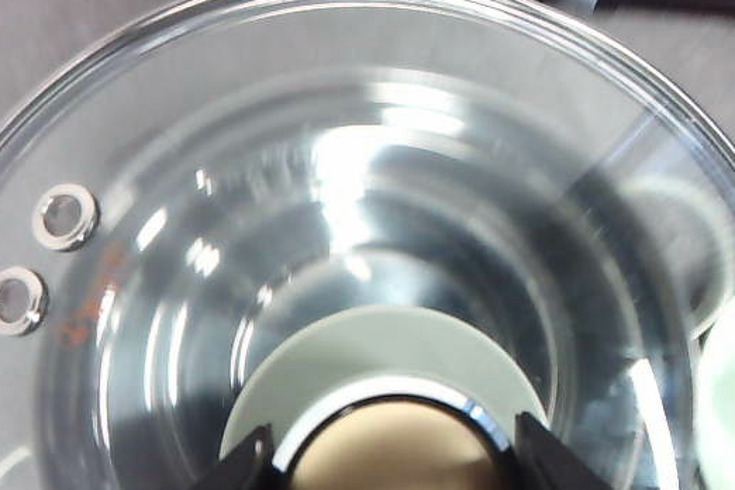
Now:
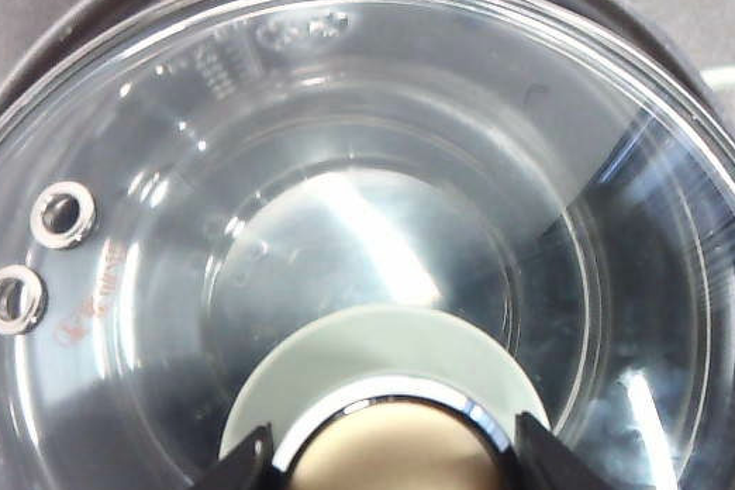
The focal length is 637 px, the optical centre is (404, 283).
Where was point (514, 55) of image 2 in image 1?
[481, 168]
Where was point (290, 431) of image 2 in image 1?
moved
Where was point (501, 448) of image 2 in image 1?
moved
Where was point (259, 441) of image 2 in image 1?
on the gripper
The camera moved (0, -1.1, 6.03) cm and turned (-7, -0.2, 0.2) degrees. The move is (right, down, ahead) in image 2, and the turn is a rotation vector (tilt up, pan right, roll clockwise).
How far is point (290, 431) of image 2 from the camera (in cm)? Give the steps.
In image 1: it moved, so can't triangulate
Estimated depth ≈ 11.0 cm
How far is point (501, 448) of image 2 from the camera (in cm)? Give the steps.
In image 1: it moved, so can't triangulate
Estimated depth ≈ 11.0 cm
